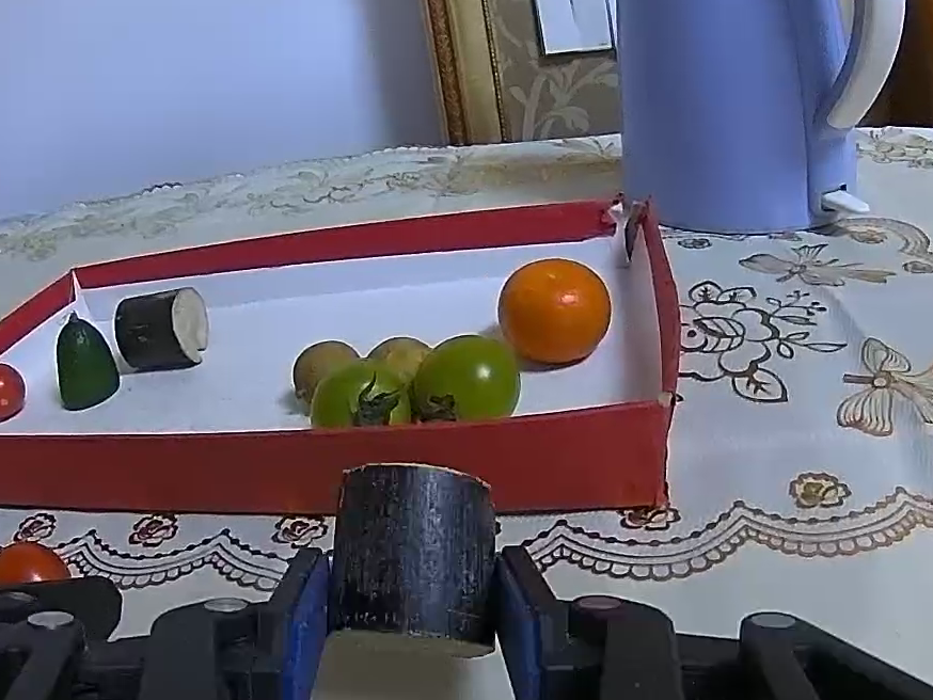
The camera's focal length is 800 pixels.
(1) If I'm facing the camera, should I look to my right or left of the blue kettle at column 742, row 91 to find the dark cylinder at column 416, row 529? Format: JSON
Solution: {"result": "right"}
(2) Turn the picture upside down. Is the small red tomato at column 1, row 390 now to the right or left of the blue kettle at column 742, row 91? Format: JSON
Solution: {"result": "right"}
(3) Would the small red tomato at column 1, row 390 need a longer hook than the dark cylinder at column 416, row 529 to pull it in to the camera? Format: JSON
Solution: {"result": "yes"}
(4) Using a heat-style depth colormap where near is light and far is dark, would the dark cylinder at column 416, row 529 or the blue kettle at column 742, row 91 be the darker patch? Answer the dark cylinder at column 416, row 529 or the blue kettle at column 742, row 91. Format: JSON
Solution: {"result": "the blue kettle"}
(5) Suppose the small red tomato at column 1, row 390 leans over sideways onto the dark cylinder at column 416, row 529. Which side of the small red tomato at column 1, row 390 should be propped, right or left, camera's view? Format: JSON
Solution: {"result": "right"}
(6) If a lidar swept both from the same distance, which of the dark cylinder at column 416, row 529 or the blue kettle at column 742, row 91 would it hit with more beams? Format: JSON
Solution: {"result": "the blue kettle"}
